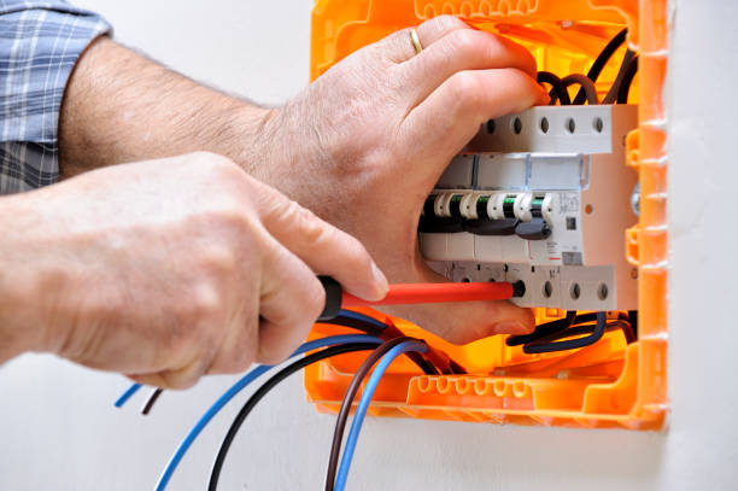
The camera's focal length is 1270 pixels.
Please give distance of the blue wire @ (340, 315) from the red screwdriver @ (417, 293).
Roughly 0.075 m.
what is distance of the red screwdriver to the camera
That's 0.506 m.
